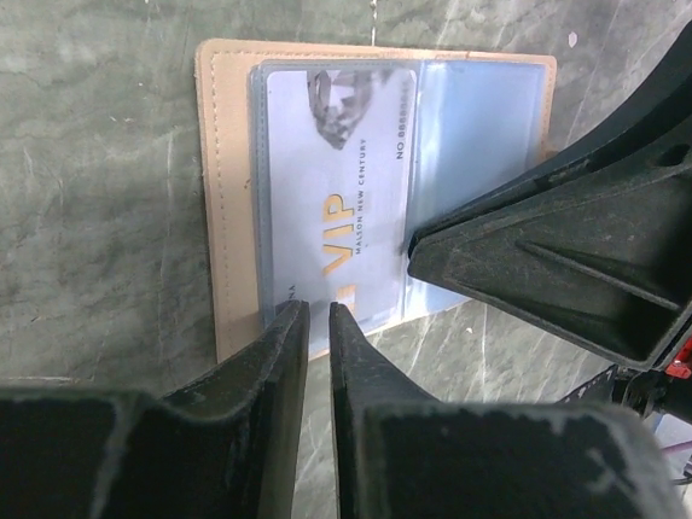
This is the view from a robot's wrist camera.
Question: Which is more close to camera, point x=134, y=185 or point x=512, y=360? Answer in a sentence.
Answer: Comparing point x=134, y=185 and point x=512, y=360, the smaller distance from the camera belongs to point x=134, y=185.

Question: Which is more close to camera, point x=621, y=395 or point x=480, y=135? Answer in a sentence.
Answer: Comparing point x=621, y=395 and point x=480, y=135, the smaller distance from the camera belongs to point x=480, y=135.

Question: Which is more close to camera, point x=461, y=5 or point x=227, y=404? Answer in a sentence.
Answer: Comparing point x=461, y=5 and point x=227, y=404, the smaller distance from the camera belongs to point x=227, y=404.

